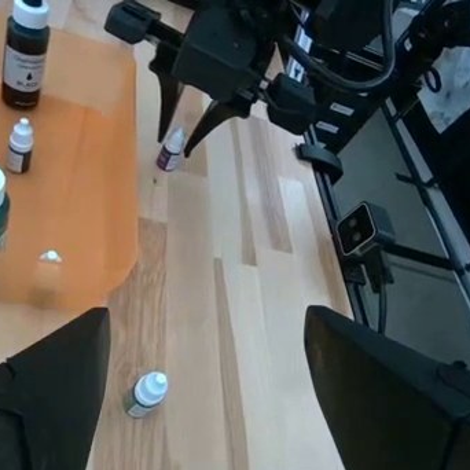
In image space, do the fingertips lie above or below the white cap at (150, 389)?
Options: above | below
above
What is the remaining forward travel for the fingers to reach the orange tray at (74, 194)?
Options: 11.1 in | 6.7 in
11.1 in
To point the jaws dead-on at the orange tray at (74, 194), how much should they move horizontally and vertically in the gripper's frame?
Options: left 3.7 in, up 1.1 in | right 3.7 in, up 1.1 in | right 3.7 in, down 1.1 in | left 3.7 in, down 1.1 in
left 3.7 in, down 1.1 in
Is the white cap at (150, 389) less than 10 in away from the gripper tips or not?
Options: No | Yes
Yes
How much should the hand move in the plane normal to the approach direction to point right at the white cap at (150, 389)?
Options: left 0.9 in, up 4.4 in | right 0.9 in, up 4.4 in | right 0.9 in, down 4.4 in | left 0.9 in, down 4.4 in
left 0.9 in, down 4.4 in
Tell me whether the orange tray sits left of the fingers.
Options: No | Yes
Yes
